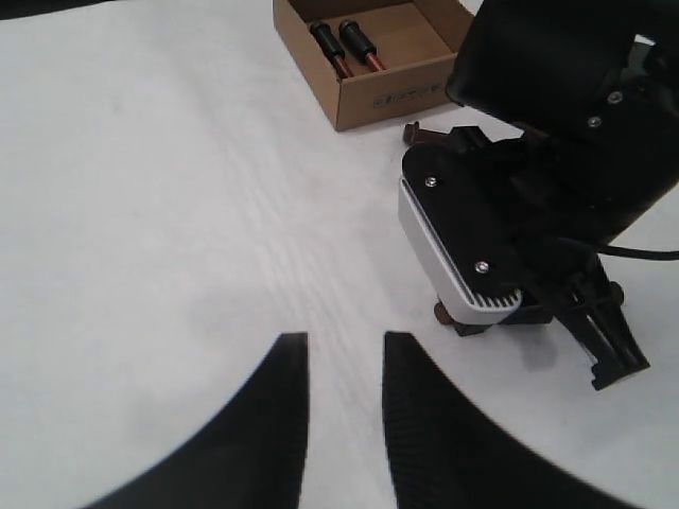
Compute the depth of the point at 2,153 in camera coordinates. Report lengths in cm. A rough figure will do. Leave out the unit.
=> 39
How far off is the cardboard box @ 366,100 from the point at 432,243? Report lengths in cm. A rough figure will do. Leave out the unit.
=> 20
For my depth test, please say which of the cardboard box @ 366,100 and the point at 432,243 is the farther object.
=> cardboard box @ 366,100
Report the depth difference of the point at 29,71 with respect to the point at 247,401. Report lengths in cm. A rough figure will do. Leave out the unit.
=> 35
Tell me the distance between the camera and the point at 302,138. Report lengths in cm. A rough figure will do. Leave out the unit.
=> 42
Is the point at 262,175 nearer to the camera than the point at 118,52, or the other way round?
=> point at 262,175
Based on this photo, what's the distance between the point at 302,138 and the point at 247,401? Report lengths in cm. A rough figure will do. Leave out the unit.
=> 35
